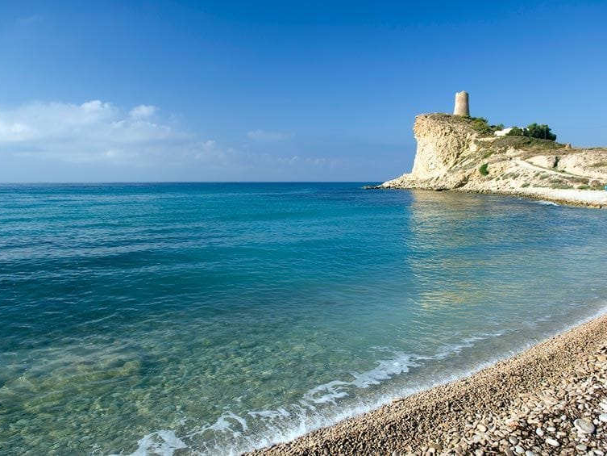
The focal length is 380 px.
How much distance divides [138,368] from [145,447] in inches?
99.4

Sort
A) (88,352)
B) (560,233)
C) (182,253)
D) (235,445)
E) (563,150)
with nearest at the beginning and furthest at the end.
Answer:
(235,445) → (88,352) → (182,253) → (560,233) → (563,150)

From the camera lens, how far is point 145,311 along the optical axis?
11.3m

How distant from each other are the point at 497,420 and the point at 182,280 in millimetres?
11769

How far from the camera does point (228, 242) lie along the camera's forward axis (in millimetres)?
23647

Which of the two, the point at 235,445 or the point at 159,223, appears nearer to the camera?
the point at 235,445

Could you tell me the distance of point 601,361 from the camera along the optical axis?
23.5ft

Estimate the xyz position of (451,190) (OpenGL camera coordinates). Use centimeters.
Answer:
(3080, 770, -7888)

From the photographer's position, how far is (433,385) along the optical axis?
7129 mm

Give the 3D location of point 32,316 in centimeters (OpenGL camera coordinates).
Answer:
(-764, -251, -1093)

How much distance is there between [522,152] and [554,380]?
7972cm

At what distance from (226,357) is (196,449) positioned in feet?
9.18

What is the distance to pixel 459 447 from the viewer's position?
4996 mm

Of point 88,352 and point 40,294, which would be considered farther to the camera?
point 40,294

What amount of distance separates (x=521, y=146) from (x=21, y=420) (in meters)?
88.5

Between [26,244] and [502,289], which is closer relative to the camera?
[502,289]

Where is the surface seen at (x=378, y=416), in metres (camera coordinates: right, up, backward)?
(1.20, -3.00, -6.06)

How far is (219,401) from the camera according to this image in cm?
678

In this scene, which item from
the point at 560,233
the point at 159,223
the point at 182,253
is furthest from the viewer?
the point at 159,223

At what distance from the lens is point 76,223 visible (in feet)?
104

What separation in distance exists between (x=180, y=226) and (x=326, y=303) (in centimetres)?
2204

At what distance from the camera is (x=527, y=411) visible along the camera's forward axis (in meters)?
5.73

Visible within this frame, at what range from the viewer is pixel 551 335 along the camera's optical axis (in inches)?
358
